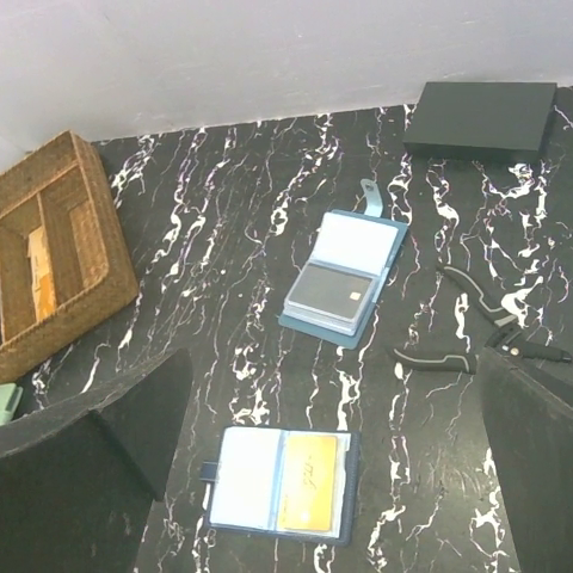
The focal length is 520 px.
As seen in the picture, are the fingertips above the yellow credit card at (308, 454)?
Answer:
Yes.
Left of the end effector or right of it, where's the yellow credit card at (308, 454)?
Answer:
The yellow credit card at (308, 454) lies to the gripper's left.
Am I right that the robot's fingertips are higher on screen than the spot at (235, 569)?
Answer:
Yes.
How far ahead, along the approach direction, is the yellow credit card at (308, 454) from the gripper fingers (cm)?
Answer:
Moving straight along its axis, the tool tip reaches the level of the yellow credit card at (308, 454) after 12.4 centimeters.
